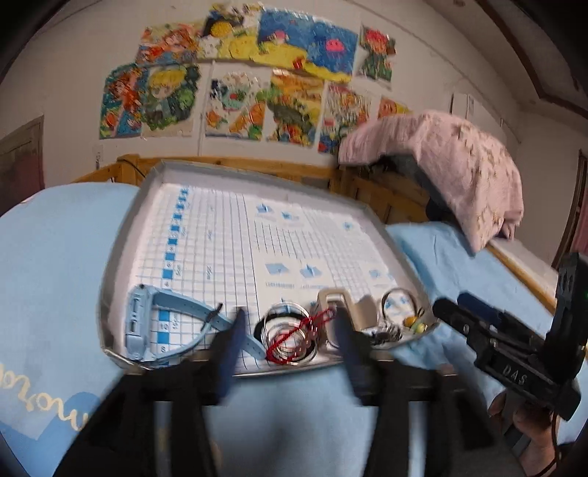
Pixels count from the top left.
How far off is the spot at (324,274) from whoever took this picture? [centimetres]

About 26.2 centimetres.

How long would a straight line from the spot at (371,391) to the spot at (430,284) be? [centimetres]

About 31.2 centimetres.

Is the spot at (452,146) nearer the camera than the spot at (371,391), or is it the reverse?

The spot at (371,391).

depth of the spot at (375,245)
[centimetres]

About 36.1 centimetres.

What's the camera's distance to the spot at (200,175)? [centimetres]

About 28.1 centimetres.

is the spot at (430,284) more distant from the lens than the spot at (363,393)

Yes.

